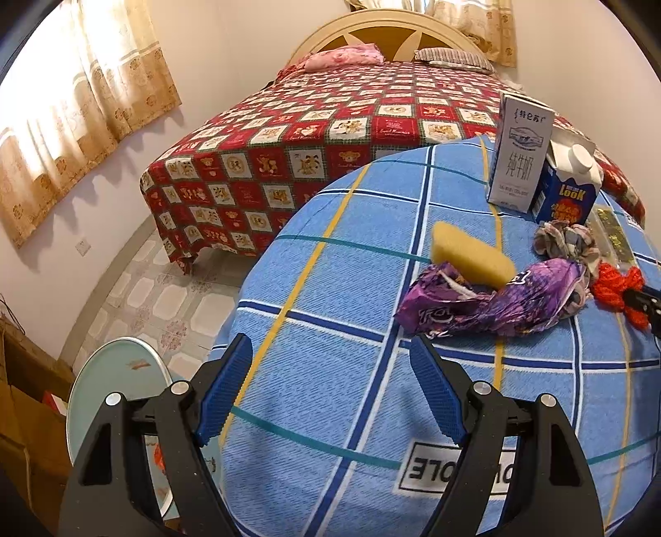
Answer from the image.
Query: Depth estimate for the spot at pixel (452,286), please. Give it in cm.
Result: It's 15.5 centimetres away.
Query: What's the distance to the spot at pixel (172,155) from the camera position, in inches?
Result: Roughly 25.2 inches from the viewpoint.
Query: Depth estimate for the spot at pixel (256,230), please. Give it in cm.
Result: It's about 76.4 centimetres away.
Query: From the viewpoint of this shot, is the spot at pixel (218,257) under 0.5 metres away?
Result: no
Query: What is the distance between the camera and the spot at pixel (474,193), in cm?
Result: 25.2 centimetres from the camera.
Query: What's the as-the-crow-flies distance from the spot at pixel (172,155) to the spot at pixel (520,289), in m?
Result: It comes to 0.896 metres.
